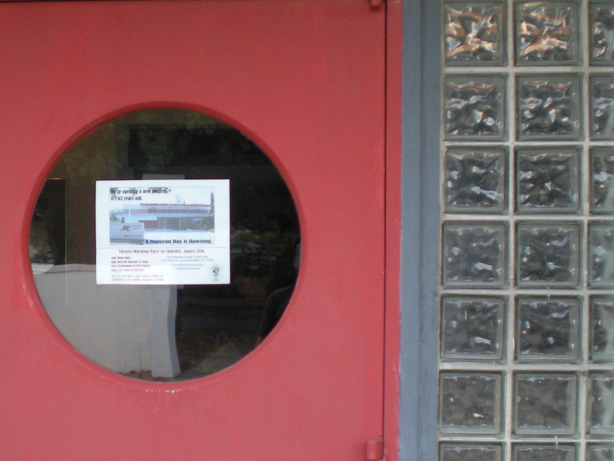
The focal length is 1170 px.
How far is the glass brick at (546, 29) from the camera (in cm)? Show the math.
Endpoints: (546, 1), (546, 63)
True size ≈ 12.8 cm
Size in pixels = 63 − 1 = 62 px
Depth = focal length × true size ÷ size in pixels = 1170 × 12.8 ÷ 62 = 241.5 cm
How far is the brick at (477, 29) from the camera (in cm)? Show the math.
Endpoints: (474, 2), (474, 64)
True size ≈ 13.0 cm
Size in pixels = 64 − 2 = 62 px
Depth = focal length × true size ÷ size in pixels = 1170 × 13.0 ÷ 62 = 245.3 cm
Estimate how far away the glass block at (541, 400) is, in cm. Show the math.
Endpoints: (514, 403), (575, 403)
True size ≈ 12.7 cm
Size in pixels = 575 − 514 = 61 px
Depth = focal length × true size ÷ size in pixels = 1170 × 12.7 ÷ 61 = 243.6 cm
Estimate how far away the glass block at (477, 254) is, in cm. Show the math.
Endpoints: (442, 254), (505, 254)
True size ≈ 13.2 cm
Size in pixels = 505 − 442 = 63 px
Depth = focal length × true size ÷ size in pixels = 1170 × 13.2 ÷ 63 = 245.1 cm
